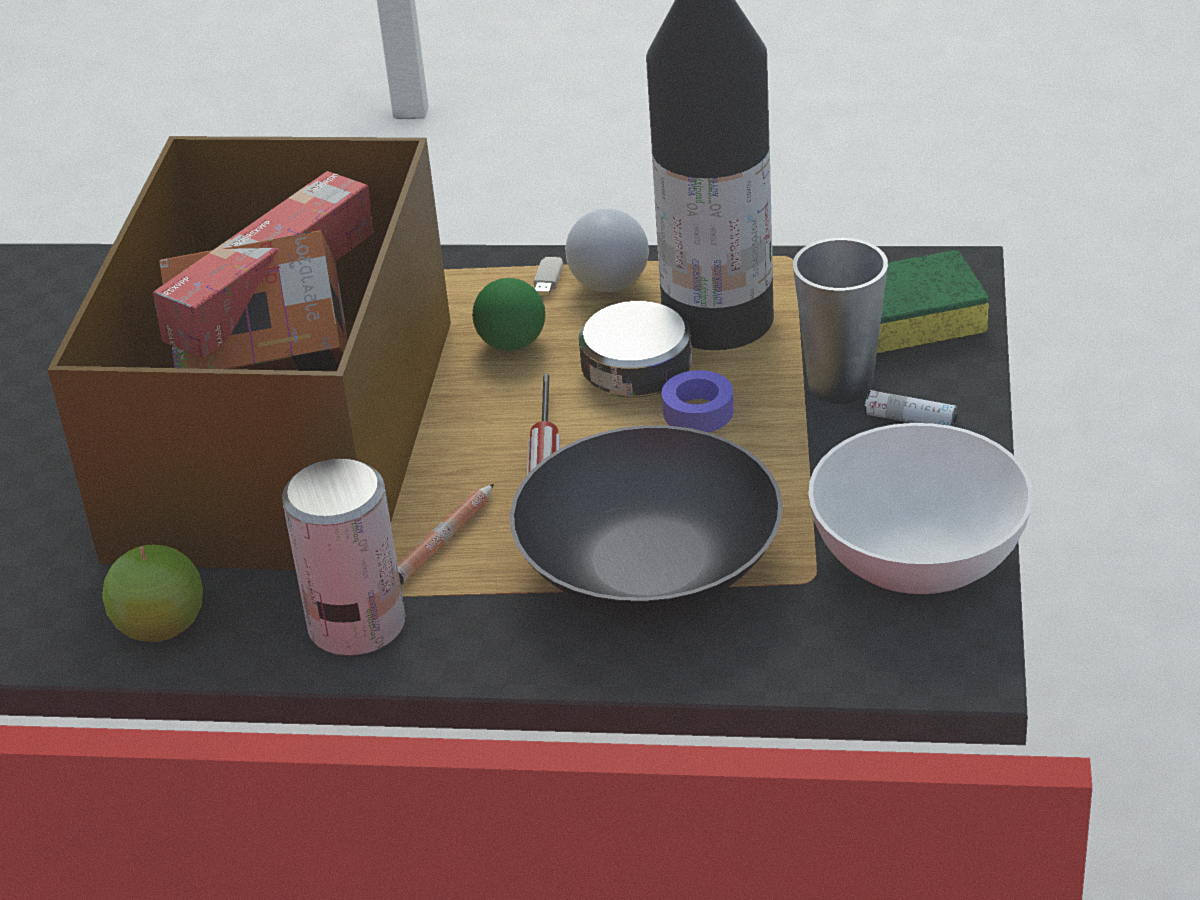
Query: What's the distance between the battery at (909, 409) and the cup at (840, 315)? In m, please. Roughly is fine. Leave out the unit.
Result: 0.1
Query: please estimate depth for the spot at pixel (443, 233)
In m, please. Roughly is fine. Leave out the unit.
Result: 3.1
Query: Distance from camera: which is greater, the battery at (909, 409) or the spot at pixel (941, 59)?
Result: spot at pixel (941, 59)
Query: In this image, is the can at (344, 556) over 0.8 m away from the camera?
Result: Yes.
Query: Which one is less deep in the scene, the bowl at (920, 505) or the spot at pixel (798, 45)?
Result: bowl at (920, 505)
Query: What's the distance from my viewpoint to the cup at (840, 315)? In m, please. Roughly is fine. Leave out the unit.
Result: 1.7
